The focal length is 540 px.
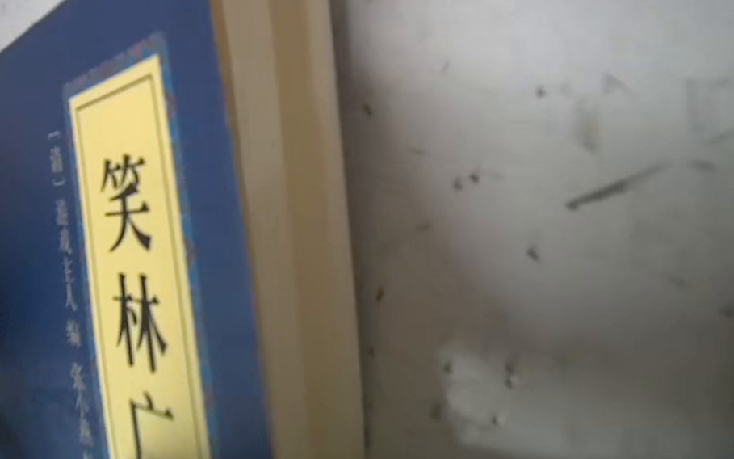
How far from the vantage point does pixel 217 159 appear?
0.227ft

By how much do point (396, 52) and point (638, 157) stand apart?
3.6cm

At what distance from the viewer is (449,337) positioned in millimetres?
93

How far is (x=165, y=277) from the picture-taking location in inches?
3.12

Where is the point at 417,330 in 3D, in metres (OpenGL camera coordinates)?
(0.007, -0.015, -0.094)

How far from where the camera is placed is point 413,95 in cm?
8.9

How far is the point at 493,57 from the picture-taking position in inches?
3.30

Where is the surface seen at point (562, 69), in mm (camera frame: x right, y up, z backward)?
(25, 20, -81)

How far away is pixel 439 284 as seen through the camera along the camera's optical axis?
92 millimetres

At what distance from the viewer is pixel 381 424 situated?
0.326 feet

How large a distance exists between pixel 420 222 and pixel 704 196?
0.035 meters

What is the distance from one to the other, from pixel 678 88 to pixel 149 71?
0.069m

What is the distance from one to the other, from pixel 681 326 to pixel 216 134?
0.063m

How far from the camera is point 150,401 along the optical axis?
86 mm

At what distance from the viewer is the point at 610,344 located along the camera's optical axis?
8.3cm

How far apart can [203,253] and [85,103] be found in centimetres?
3.8

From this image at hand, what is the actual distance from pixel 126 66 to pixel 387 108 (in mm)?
43

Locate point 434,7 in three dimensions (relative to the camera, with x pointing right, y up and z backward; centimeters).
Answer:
(0.9, 3.2, -8.6)
